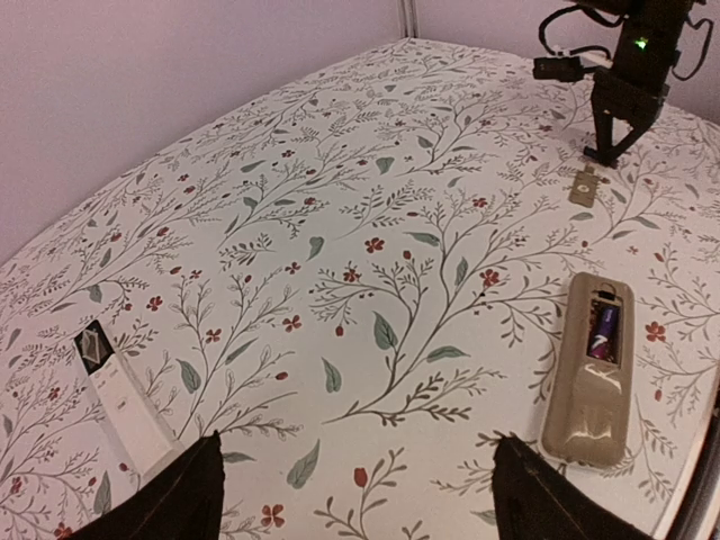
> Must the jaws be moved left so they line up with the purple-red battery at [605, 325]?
Nope.
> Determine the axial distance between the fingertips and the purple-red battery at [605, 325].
10.4 cm.
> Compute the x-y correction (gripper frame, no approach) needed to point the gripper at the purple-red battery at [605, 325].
Right by 15.3 cm, then down by 3.3 cm.
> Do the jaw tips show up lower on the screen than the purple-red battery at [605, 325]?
Yep.
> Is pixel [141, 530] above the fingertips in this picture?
Nope.
